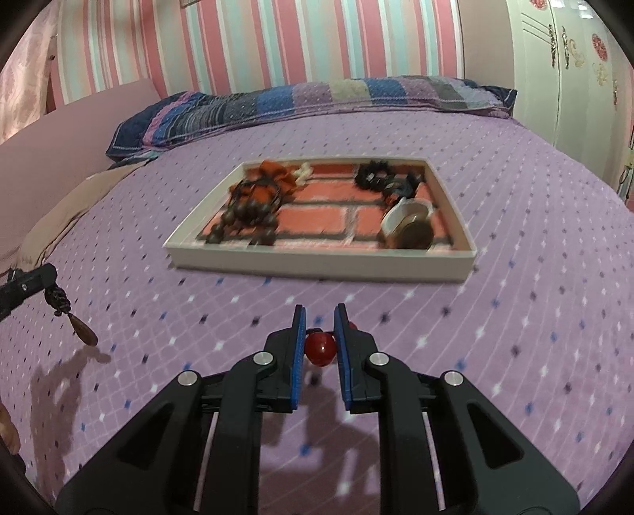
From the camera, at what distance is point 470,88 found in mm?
925

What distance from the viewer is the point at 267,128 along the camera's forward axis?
837 millimetres

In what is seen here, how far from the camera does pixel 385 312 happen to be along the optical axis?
189 mm

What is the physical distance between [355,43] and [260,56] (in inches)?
24.74

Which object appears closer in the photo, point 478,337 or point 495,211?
point 478,337

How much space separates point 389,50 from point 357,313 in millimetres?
1714

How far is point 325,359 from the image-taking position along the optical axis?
9.9 centimetres

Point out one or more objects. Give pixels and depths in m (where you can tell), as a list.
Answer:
- red bead [322, 349]: 0.097 m
- orange scrunchie [277, 172]: 0.328 m
- white tray [317, 262]: 0.216 m
- brown teardrop pendant [85, 332]
- white bangle [400, 216]

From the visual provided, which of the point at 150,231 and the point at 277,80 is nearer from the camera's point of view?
the point at 150,231

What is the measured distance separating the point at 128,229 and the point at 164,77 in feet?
5.676

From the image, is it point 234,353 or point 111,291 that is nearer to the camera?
point 234,353

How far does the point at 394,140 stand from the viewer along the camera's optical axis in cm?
53.1

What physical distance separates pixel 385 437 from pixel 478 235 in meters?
0.277

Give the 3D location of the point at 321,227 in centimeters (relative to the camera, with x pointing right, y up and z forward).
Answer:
(0.6, 2.9, 29.1)

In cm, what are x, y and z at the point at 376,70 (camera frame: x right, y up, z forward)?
(39.3, 119.1, 124.6)

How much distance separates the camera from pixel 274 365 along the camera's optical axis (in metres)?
0.073

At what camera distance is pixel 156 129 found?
3.243ft

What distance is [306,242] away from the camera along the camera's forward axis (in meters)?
0.273
